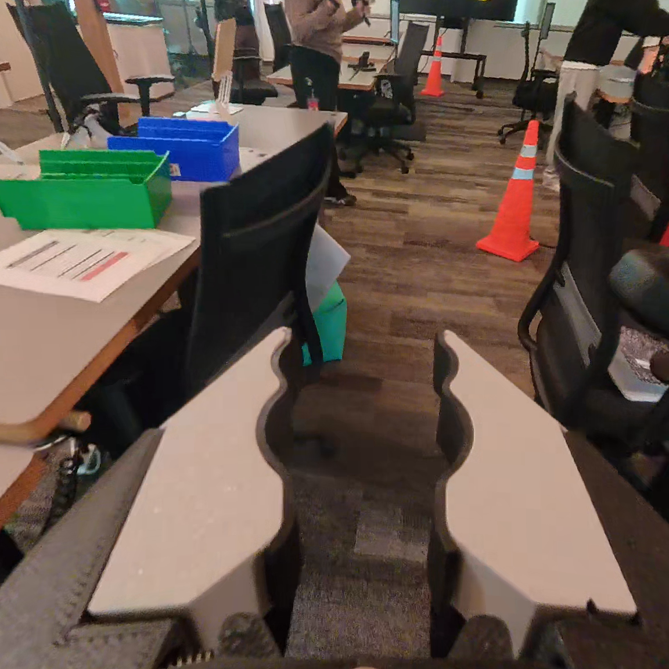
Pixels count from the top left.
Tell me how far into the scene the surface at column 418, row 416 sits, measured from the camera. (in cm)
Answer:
168.5
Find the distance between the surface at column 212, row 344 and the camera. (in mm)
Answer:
828
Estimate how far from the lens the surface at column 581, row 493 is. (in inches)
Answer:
2.9
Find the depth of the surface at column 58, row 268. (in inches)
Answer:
34.9
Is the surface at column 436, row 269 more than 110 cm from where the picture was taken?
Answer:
Yes
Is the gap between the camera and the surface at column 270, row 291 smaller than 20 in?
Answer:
No
